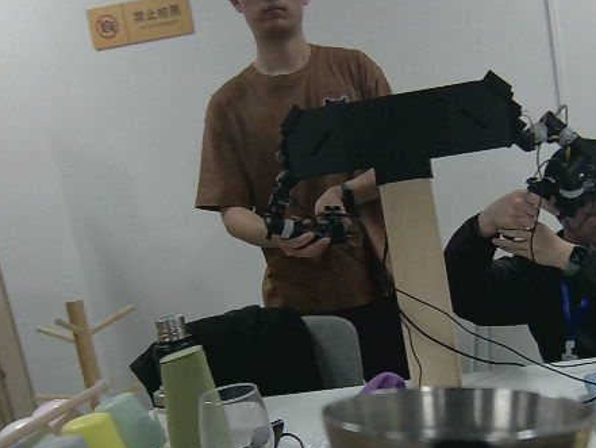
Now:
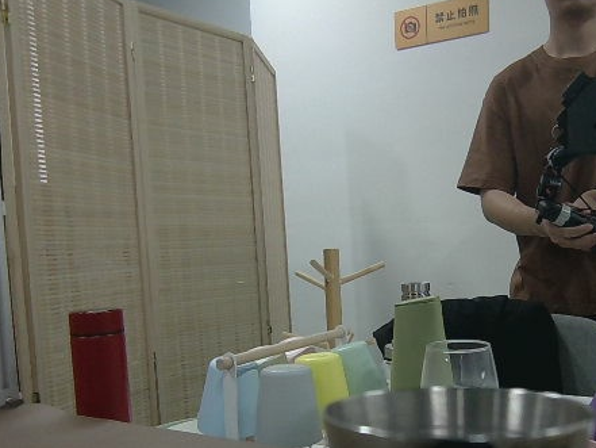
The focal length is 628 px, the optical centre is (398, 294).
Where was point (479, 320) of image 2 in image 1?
[235, 334]
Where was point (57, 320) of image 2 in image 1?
out of view
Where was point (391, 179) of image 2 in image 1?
[114, 188]
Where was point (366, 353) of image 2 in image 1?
[135, 403]
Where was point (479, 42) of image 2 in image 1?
[186, 43]
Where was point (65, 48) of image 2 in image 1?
out of view
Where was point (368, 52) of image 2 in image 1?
[63, 52]
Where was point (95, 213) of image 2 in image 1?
out of view
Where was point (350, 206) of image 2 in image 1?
[71, 221]
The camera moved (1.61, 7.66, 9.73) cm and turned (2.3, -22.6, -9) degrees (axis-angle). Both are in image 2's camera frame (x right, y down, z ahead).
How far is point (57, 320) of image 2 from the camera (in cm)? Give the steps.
Match in image 1: out of view, so can't triangulate
Estimated depth ≈ 137.5 cm
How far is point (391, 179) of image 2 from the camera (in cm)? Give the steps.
Match in image 1: (114, 188)
Lens distortion: small
Corrected for the turn = (114, 188) rotated by (-2.3, 22.6, 9) degrees = (395, 201)
Disparity in y = 201 − 179 = 22 px
Pixels from centre = 201 − 294 = -93 px
Depth = (focal length × move down − pixels from centre × move ahead) / disparity = (628 × 7.66 − (-93) × 9.73) / 22 = (4810.48 − (-904.89)) / 22 = 5715.37 / 22 = 259.8 cm
